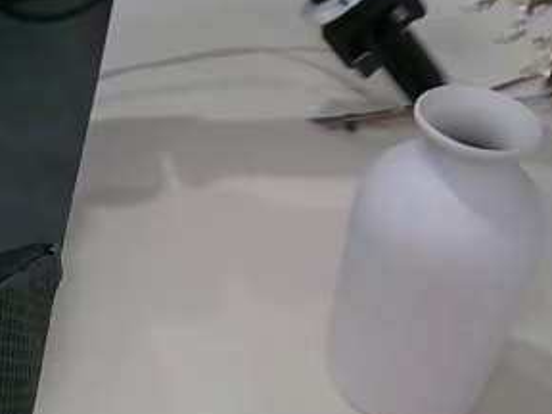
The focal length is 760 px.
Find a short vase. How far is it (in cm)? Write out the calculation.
Pixel: (437, 265)
Edges: (345, 237), (535, 279)
Apparent size = sqrt((535 - 345)^2 + (279 - 237)^2) = 195 px
True size ≈ 7.4 cm
Depth = focal length * true size / apparent size = 760 * 7.4 / 195 = 28.8 cm
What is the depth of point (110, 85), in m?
0.516
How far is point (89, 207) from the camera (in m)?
0.419
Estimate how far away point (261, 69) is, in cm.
54.4
